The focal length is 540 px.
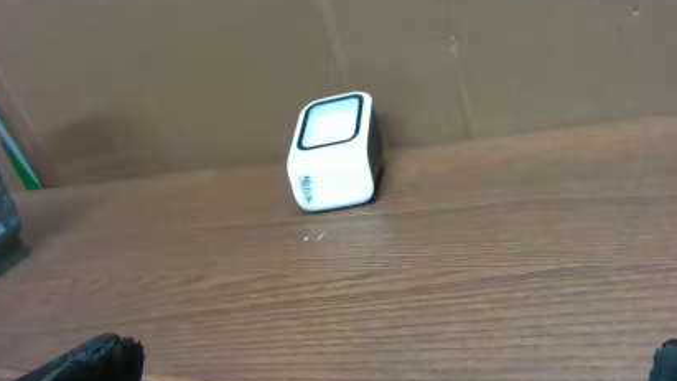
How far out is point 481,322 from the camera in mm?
362

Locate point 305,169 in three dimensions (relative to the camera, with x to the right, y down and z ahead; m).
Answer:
(-0.033, -0.023, 0.562)

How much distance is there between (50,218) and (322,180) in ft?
1.664

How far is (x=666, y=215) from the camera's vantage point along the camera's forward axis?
394 millimetres

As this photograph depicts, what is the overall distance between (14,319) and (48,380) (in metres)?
0.596

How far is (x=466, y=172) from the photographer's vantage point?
1.839 ft

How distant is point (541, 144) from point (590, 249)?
203 mm

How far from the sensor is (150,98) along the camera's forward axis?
811mm

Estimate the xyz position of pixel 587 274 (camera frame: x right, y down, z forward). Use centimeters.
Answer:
(17.8, 6.0, 36.7)

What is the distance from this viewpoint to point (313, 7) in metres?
0.633

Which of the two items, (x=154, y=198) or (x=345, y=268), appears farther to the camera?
(x=154, y=198)

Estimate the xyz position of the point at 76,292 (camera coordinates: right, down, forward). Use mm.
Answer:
(-273, 107, 599)

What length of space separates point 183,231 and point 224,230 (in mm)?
62

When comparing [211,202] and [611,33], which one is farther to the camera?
[211,202]

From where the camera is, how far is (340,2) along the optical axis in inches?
24.23

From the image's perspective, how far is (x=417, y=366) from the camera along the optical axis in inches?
13.62

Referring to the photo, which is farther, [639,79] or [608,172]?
[639,79]

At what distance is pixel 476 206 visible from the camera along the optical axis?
19.43 inches

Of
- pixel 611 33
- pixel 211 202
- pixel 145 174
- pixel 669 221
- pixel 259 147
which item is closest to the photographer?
pixel 669 221

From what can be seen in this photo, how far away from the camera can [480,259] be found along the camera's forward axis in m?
0.421

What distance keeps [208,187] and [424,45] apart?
357 millimetres

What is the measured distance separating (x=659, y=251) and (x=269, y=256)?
0.344 metres

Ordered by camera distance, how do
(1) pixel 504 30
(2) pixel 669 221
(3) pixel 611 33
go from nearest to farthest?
(2) pixel 669 221, (3) pixel 611 33, (1) pixel 504 30
